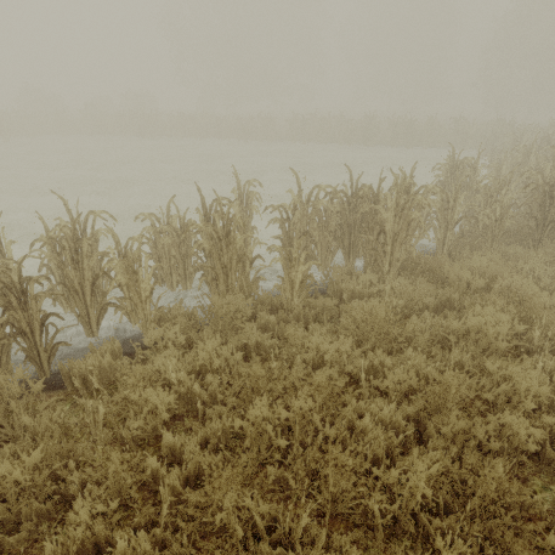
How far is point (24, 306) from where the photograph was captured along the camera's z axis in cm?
435

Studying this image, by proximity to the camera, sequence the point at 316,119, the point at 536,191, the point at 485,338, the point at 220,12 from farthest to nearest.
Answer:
the point at 220,12
the point at 316,119
the point at 536,191
the point at 485,338

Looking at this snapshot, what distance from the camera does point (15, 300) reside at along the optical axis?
424cm

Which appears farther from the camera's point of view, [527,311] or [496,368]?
[527,311]

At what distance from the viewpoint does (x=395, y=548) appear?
298 centimetres

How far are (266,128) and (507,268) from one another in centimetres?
2350

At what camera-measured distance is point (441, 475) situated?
3435 mm

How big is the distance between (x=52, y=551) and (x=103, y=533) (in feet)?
1.15

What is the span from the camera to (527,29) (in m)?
32.4

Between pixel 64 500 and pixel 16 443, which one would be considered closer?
pixel 64 500

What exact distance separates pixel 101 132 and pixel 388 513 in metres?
34.0

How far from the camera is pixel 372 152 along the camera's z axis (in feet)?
78.1

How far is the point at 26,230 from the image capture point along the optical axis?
11028 millimetres

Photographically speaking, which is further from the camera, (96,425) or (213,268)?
(213,268)

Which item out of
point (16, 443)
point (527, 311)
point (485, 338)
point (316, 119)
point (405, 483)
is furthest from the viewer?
point (316, 119)

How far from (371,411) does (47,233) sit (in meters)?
4.68

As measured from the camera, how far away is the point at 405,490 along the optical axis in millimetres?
2887

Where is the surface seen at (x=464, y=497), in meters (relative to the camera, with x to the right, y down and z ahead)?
(1.46, 1.72, 3.04)
